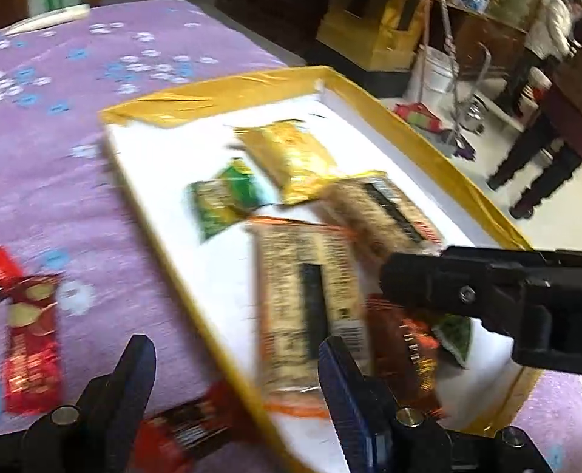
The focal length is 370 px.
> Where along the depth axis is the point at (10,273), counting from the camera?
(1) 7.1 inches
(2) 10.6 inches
1
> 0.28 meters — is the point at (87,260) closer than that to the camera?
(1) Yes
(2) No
1
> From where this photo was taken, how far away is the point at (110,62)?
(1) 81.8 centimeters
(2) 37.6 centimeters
2
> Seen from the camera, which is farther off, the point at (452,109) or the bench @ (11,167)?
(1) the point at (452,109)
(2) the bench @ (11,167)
1
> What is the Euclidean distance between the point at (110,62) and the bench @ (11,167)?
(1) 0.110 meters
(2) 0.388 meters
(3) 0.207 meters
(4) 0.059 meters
3
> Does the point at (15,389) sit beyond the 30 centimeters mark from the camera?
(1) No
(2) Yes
1
